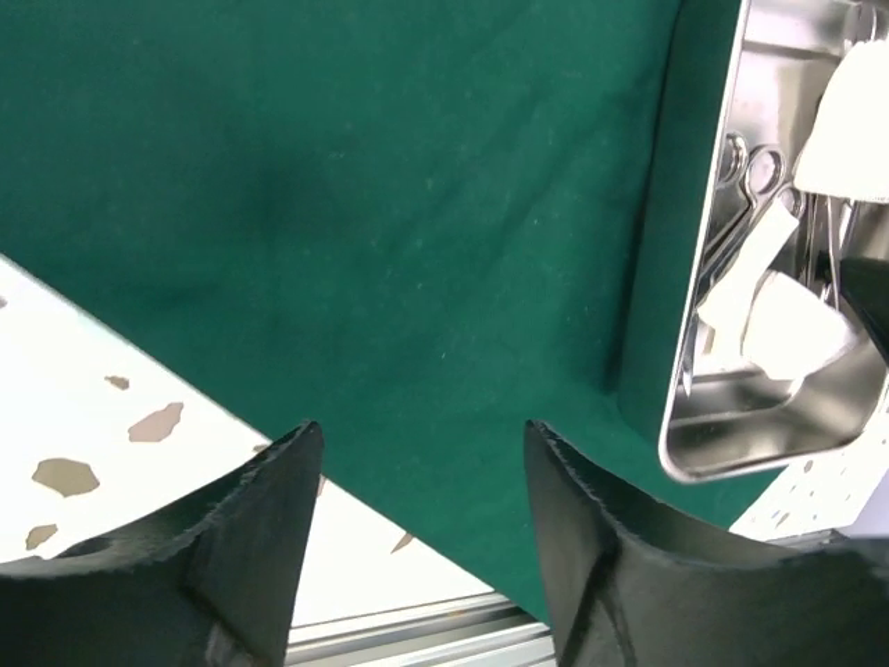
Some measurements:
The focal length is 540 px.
1. left or right of the gripper, the green cloth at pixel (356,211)?
left
2. How deep is the green cloth relative to the fingertips, in the gripper's pointing direction?
8.9 centimeters
